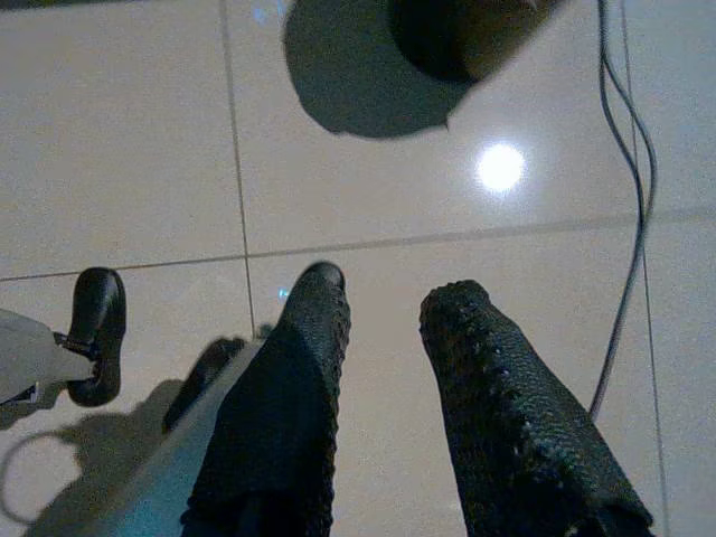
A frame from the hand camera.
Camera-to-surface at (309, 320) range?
Approximately 7.7 cm.

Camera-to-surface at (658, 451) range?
Approximately 64.9 cm.

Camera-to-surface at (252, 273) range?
Approximately 63.6 cm.

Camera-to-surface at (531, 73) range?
Approximately 65.4 cm.

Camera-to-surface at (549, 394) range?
Approximately 6.3 cm.

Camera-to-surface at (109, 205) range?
Approximately 63.9 cm.

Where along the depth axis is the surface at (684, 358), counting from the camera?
Approximately 64.7 cm.

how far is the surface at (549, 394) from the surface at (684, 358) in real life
Approximately 74.7 cm.

